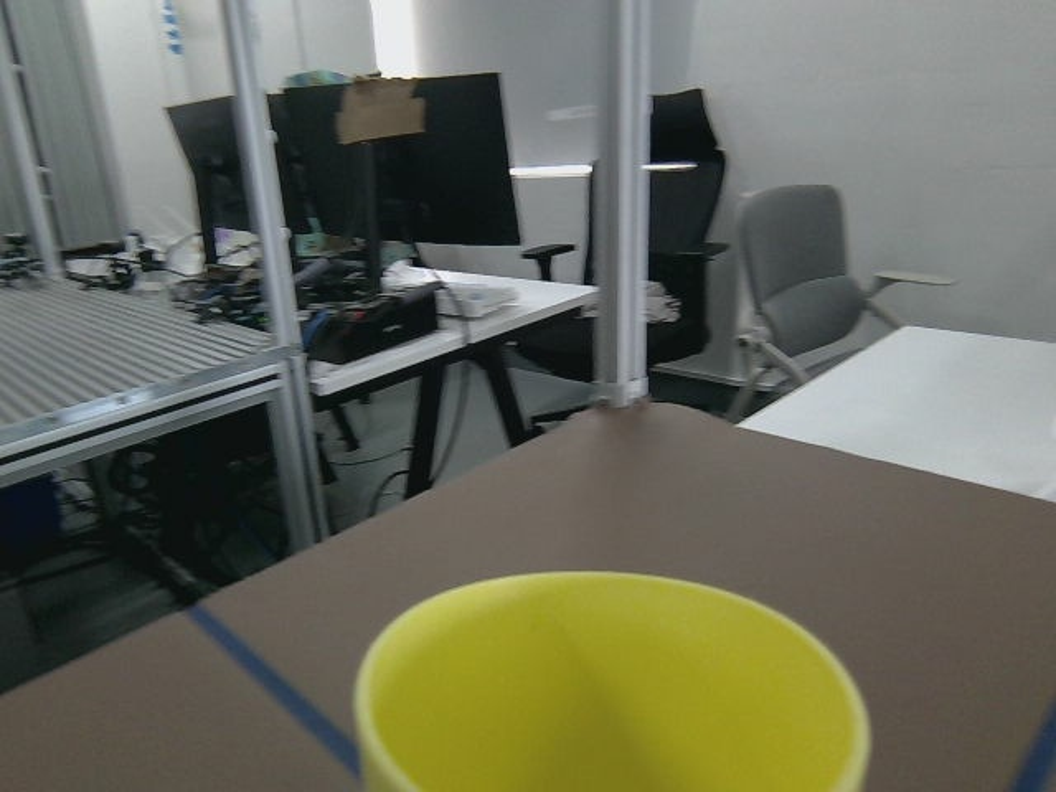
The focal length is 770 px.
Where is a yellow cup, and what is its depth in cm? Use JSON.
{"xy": [551, 680], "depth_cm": 14.4}
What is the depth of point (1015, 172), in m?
2.149
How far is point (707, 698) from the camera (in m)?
0.141
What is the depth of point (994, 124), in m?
2.161
